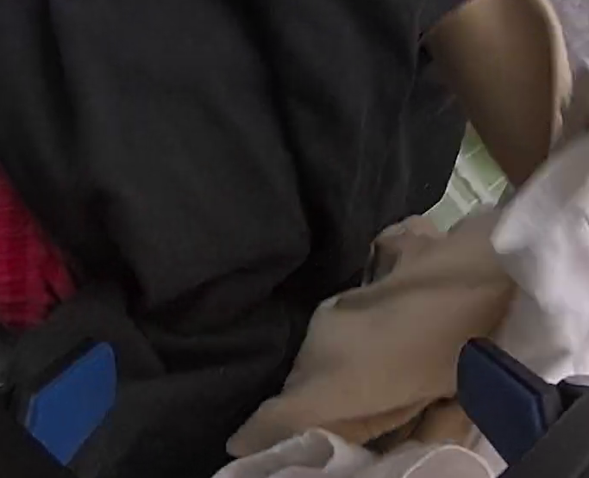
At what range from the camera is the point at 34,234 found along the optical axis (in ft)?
0.759

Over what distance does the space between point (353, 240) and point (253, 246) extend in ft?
0.162

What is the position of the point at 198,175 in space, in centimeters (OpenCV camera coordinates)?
(-3.5, -2.3, 23.5)

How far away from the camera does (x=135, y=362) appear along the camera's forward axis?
0.751 ft

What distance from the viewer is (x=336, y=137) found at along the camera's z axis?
0.861 ft

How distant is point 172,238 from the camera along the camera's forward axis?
8.92 inches

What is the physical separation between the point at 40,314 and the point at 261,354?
90 millimetres

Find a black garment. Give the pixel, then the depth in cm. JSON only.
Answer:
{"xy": [199, 52], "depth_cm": 24.0}

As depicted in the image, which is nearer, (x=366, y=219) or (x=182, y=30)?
(x=182, y=30)

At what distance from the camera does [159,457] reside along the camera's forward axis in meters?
0.253

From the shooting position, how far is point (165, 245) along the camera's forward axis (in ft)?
0.737

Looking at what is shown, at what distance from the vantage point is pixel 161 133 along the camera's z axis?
0.744 feet

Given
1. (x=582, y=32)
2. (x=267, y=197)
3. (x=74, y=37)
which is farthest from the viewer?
(x=582, y=32)

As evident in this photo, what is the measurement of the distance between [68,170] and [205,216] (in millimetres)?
55

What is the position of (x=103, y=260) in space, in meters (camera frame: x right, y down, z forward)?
(-0.070, 0.008, 0.228)

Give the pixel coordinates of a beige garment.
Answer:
(397,345)

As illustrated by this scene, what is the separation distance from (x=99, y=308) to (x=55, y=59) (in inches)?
3.62

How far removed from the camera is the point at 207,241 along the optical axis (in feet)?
0.780

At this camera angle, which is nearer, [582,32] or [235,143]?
[235,143]
